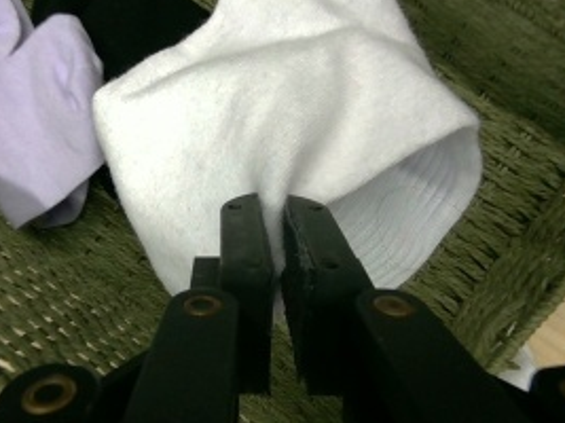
[INFO] nearest pick (pixel (513, 121), pixel (384, 345)): Pixel (384, 345).
[INFO] nearest pick (pixel (30, 125), pixel (64, 337)): Pixel (64, 337).
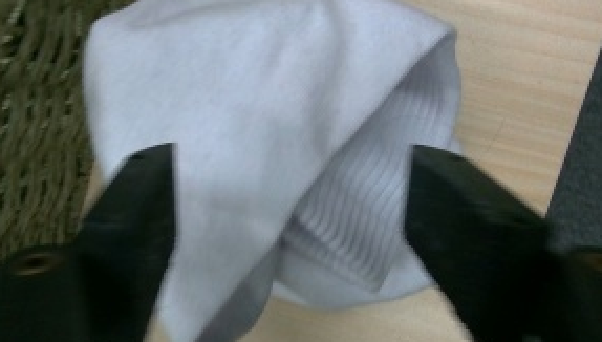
[INFO] nearest pick (pixel (87, 275), pixel (563, 217)): Pixel (87, 275).
[INFO] nearest pick (pixel (491, 141), pixel (3, 212)): Pixel (3, 212).
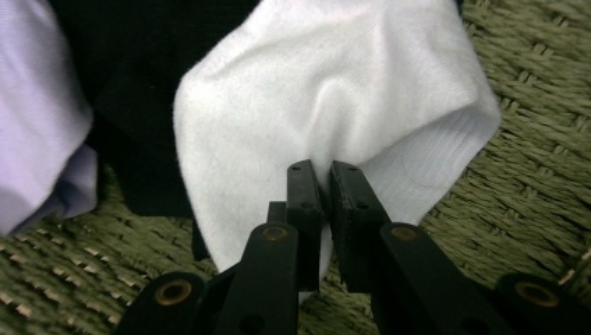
[INFO] nearest pick (pixel (113, 242), pixel (510, 198)): Pixel (510, 198).
